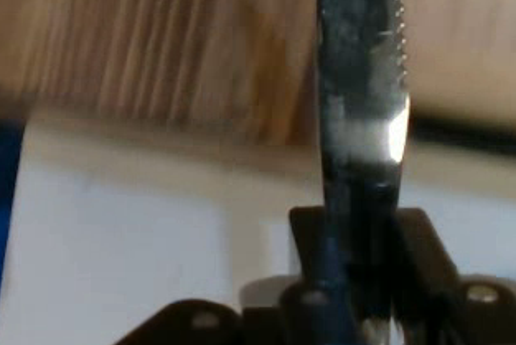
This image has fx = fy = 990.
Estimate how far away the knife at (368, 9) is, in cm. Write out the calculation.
Actual size ≈ 1.4 cm
Edges: (319, 11), (403, 9)
Size in pixels = √((403 - 319)² + (11 - 9)²) = 84 px
Depth = focal length · actual size / size in pixels = 990 · 1.4 / 84 = 16.5 cm
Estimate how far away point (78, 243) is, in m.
0.475
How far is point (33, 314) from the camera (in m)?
0.473
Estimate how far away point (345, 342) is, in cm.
12.2
